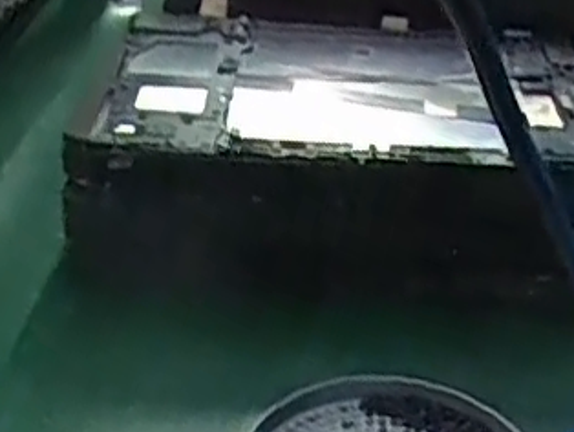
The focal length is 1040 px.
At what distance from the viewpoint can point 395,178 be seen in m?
0.46

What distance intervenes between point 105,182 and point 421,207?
140 mm

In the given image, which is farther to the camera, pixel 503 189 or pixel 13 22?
pixel 13 22

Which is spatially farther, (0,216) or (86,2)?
(86,2)

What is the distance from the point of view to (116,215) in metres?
0.47

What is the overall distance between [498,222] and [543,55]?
0.10 m

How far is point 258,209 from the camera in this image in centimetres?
46.0

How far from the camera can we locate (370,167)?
0.45 m

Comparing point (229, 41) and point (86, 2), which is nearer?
point (229, 41)

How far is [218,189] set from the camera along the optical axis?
45.7 cm

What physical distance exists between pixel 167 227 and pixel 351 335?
9.7 centimetres

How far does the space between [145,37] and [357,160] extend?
0.494ft

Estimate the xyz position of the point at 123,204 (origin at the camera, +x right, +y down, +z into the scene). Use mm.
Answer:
(-72, -5, 464)

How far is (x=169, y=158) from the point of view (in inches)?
17.75

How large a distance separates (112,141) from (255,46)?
0.383ft

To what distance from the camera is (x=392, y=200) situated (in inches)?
18.16

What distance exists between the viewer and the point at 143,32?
0.54 metres

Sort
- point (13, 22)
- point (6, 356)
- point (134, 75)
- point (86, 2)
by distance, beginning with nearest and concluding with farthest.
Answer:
point (6, 356)
point (134, 75)
point (13, 22)
point (86, 2)

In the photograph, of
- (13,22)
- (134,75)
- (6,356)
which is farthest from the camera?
(13,22)

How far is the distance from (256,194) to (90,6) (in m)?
0.37

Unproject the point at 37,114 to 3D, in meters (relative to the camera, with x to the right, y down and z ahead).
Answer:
(-0.141, -0.058, 0.599)

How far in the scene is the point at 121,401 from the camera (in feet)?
1.44

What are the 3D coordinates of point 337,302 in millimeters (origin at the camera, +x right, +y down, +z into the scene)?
(23, 40, 475)
